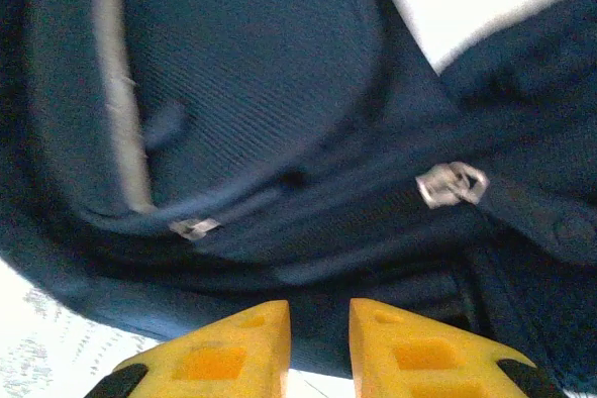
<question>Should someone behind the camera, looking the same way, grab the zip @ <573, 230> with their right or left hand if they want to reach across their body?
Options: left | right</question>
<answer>left</answer>
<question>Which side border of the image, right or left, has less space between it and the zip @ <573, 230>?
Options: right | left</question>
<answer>right</answer>
